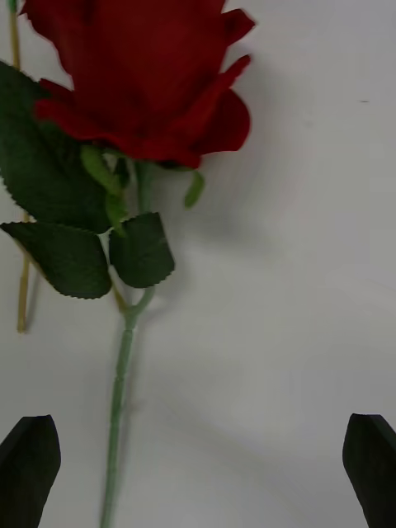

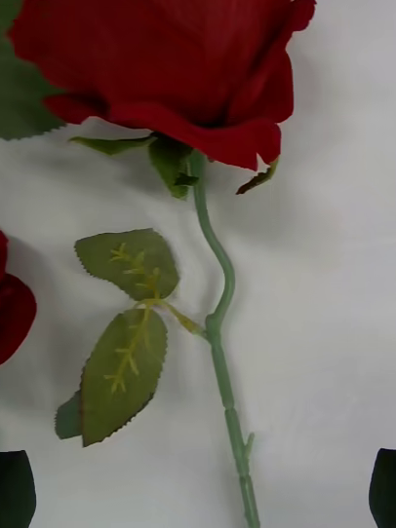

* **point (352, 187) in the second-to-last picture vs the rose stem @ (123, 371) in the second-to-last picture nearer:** Point (352, 187) in the second-to-last picture.
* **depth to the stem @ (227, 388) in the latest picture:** 172 mm.
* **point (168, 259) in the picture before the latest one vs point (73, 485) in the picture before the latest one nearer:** Point (168, 259) in the picture before the latest one.
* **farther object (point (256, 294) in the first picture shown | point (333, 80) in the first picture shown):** Point (256, 294) in the first picture shown.
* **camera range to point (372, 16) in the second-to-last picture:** 128 mm.
